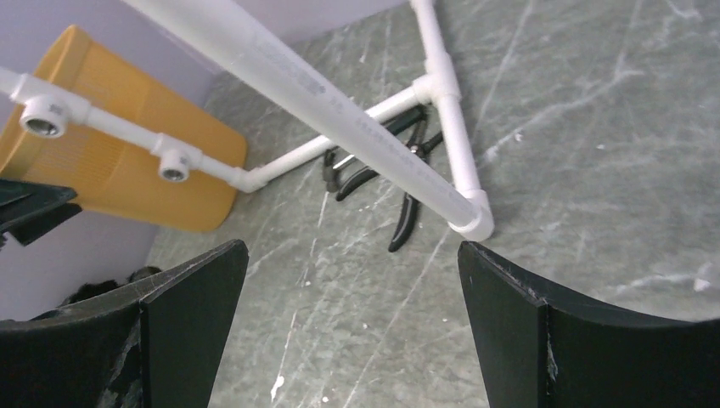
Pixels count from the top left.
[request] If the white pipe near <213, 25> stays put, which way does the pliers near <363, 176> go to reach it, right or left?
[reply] Left
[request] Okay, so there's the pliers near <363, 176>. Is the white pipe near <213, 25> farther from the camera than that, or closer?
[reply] Closer
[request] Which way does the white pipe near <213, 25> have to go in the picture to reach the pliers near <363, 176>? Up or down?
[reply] Down
